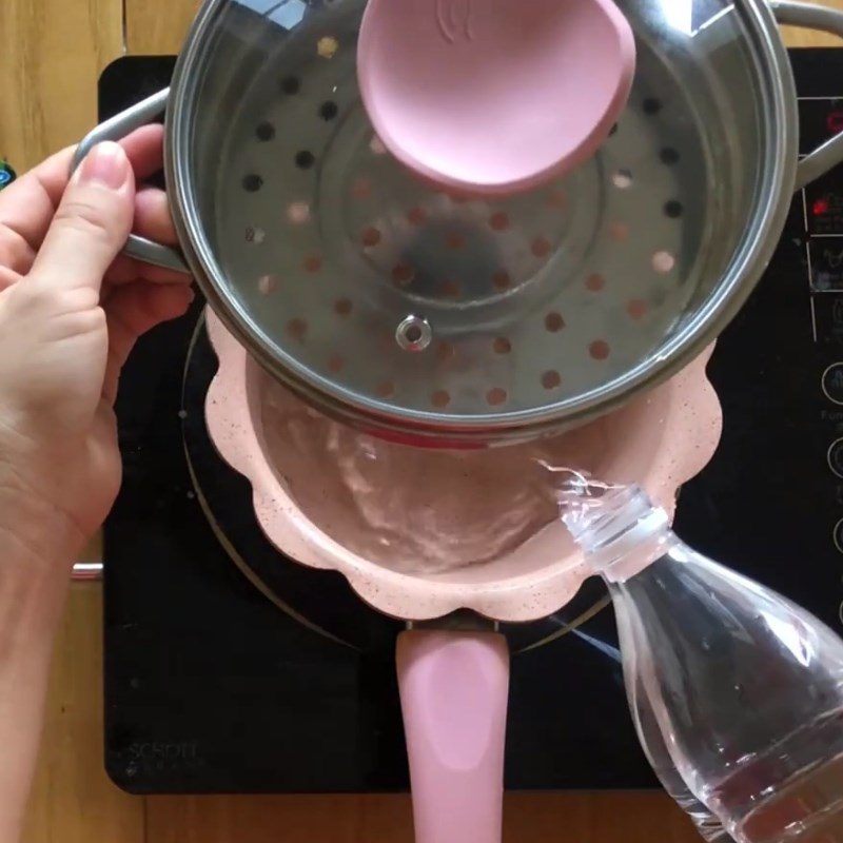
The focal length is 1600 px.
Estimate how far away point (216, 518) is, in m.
0.618
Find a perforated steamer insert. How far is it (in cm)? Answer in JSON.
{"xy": [454, 256], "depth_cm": 51.3}
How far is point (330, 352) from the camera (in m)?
0.508
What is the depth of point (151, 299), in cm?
60.4
